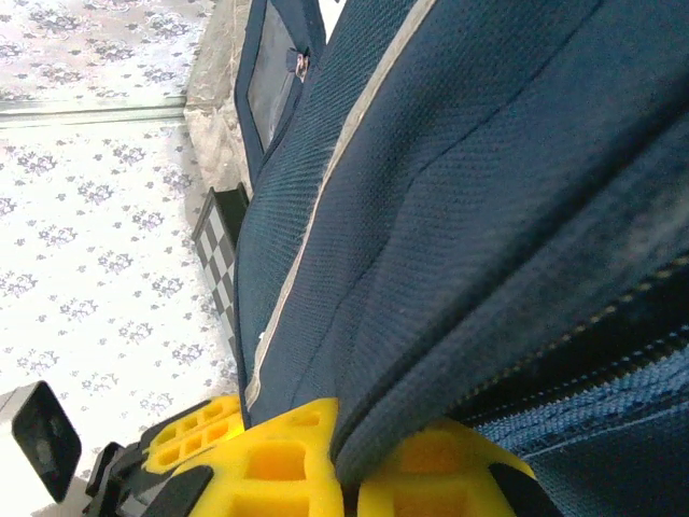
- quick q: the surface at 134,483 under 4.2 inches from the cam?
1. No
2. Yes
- 1. No
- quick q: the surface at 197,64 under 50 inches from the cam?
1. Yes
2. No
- 1. Yes
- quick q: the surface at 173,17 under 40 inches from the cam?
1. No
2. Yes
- 2. Yes
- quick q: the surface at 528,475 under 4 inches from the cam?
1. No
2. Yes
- 2. Yes
